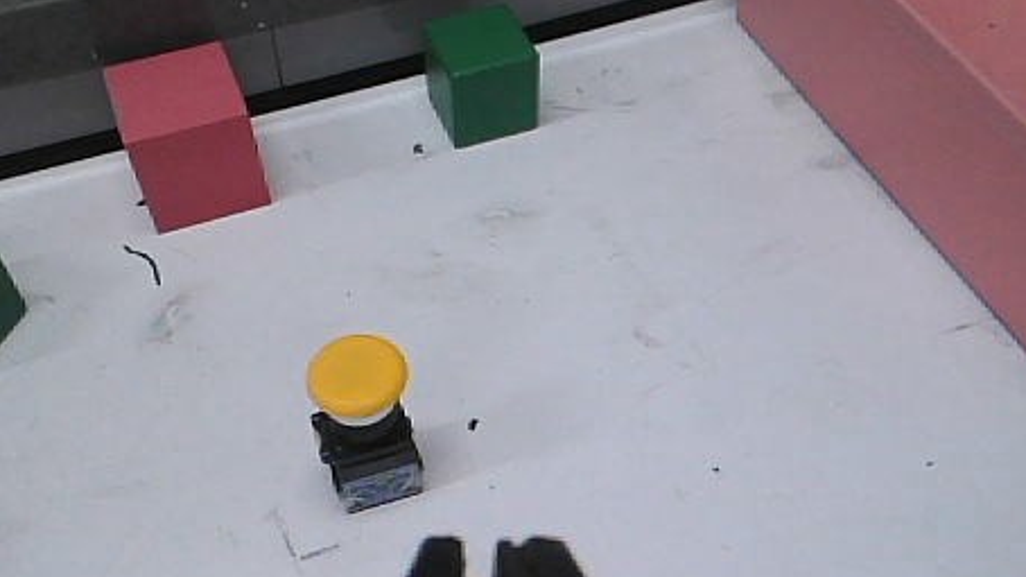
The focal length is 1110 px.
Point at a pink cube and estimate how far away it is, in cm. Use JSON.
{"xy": [179, 109], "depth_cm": 52.5}
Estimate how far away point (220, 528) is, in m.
0.458
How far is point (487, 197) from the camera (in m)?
0.574
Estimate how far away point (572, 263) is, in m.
0.545
